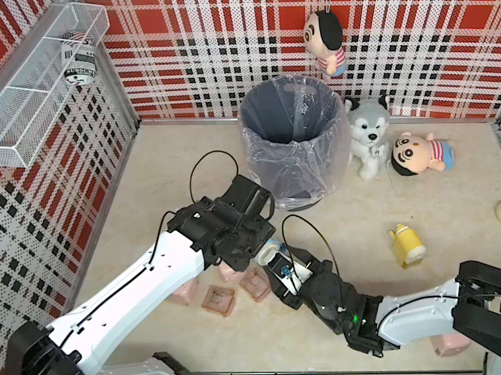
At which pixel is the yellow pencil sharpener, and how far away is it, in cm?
(409, 247), 88.2 cm
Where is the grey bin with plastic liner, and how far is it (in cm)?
(295, 130), 99.0 cm
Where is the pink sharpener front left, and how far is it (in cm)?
(184, 294), 82.4 cm
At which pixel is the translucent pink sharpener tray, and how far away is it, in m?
(220, 301), 0.879 m
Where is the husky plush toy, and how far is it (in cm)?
(369, 119), 97.0 cm
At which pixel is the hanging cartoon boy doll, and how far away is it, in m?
(324, 33), 0.921 m
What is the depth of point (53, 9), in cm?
87.3
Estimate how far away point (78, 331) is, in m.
0.420
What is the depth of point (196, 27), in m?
1.028
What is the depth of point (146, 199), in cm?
105.7
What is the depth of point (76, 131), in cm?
98.6
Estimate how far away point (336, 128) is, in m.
0.835
